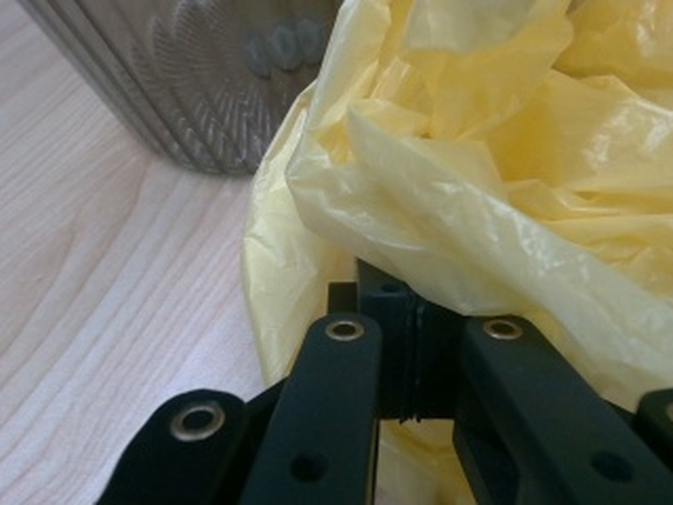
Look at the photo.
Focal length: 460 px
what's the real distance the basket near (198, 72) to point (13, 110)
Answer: 15 cm
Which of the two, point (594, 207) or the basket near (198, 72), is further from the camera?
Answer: The basket near (198, 72)
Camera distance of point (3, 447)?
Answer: 14 cm
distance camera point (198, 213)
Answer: 18 cm
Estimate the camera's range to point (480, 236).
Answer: 8 cm
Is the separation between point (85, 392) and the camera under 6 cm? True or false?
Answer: False
